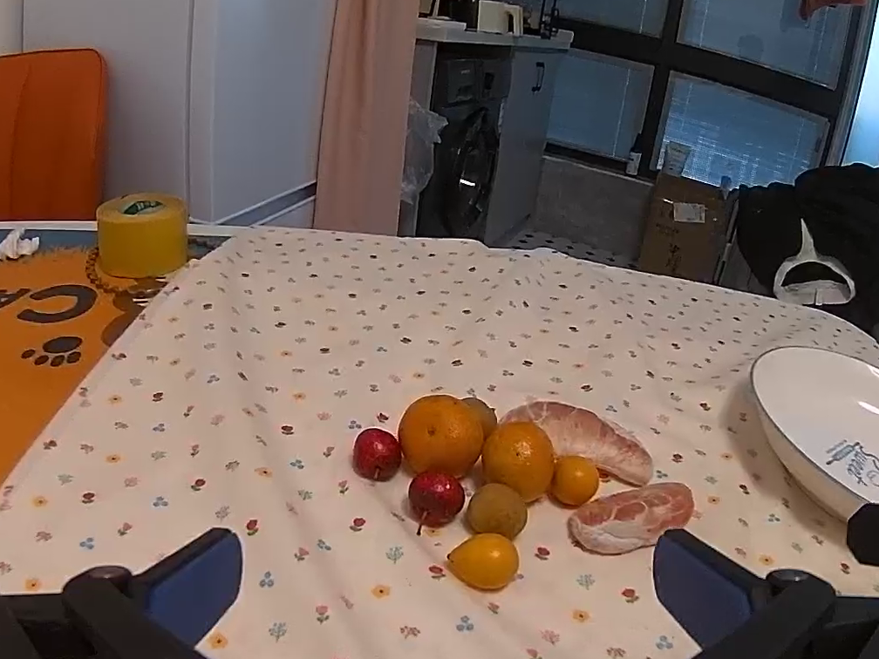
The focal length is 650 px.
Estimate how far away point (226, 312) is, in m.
0.42
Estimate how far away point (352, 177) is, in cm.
128.5
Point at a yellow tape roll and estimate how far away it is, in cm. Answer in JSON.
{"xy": [143, 225], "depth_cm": 46.8}
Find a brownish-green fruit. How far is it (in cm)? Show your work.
Location: (497, 508)
Opposite edges: (468, 505), (526, 514)
Size in pixels = sqrt((526 - 468)^2 + (514 - 505)^2) = 59 px
True size ≈ 2.7 cm
Depth = focal length * true size / size in pixels = 650 * 2.7 / 59 = 29.7 cm
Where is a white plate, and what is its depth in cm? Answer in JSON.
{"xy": [846, 425], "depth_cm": 41.6}
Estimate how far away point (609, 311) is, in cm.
52.3
